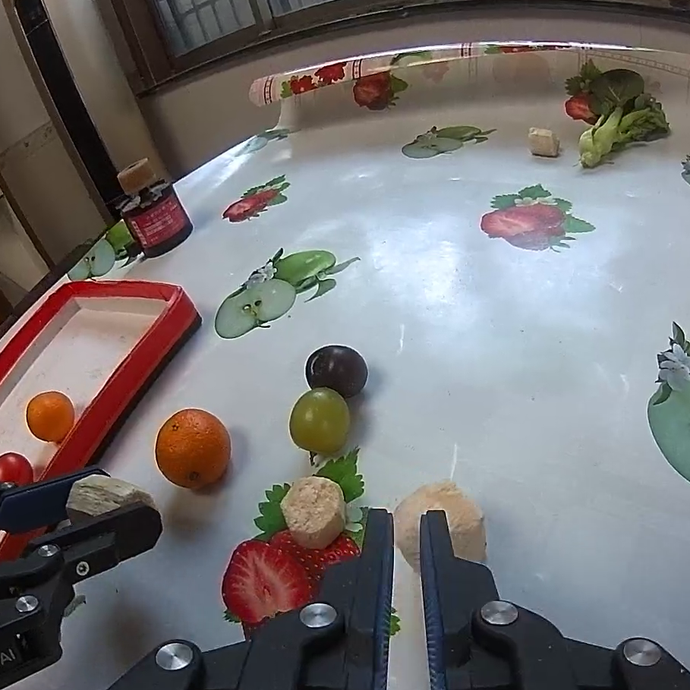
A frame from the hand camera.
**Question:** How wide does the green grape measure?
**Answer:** 25 mm

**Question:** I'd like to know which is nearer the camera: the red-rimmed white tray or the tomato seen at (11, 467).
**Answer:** The tomato

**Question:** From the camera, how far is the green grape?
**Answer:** 186 mm

